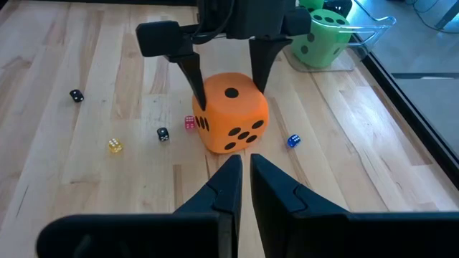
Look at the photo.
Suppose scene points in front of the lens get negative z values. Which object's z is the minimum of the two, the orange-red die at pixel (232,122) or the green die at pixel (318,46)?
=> The green die
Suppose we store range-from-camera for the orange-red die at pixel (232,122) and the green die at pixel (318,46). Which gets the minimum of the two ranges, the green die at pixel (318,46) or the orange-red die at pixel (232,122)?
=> The orange-red die
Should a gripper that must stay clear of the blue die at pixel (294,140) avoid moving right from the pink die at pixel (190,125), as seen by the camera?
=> Yes
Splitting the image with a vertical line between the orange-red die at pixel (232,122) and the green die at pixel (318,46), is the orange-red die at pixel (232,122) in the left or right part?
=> Left
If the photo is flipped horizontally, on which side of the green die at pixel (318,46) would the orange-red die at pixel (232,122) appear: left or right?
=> Right
